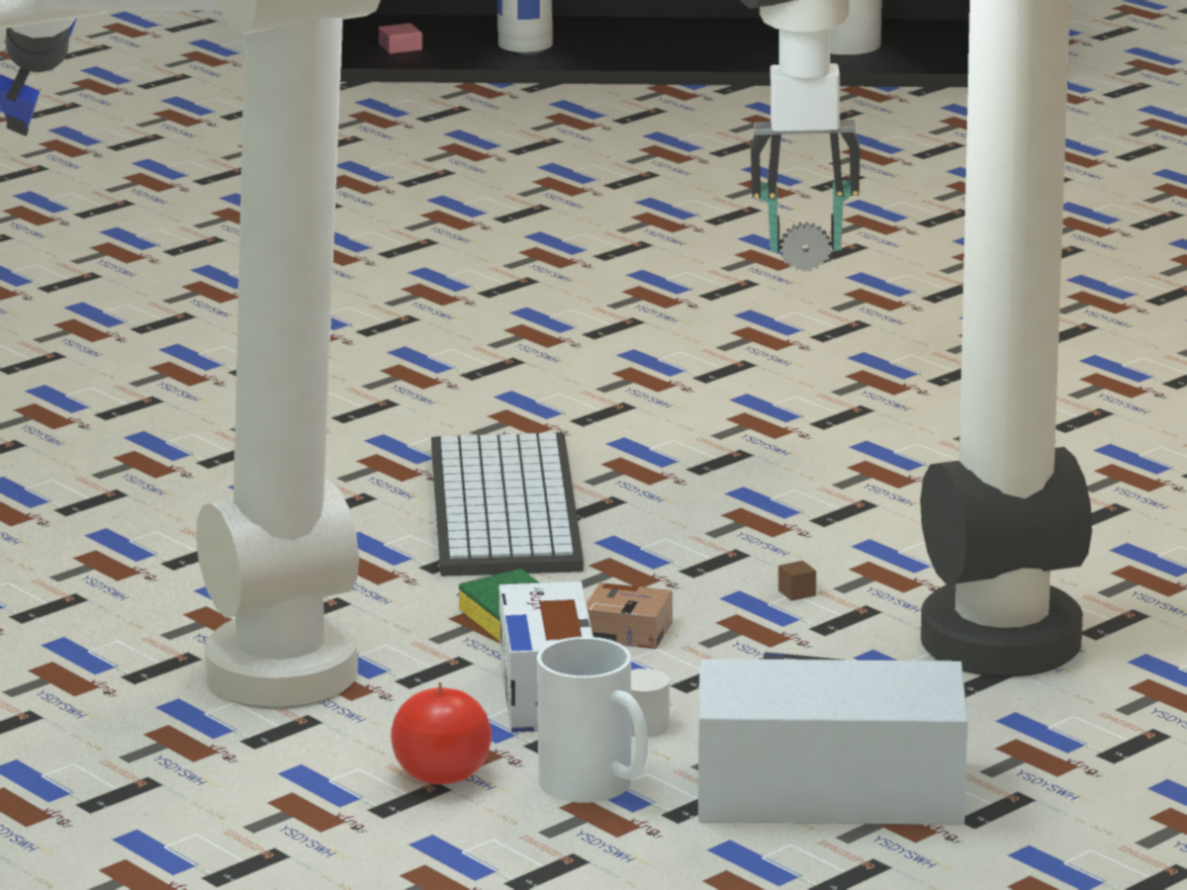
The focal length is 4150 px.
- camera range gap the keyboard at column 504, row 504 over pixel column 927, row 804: 0.57 m
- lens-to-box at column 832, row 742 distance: 3.29 m
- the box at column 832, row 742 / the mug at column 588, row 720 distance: 0.20 m
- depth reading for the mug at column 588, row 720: 3.32 m
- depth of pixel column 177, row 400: 4.15 m
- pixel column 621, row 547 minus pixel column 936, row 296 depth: -0.60 m
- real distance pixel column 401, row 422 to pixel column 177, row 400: 0.23 m
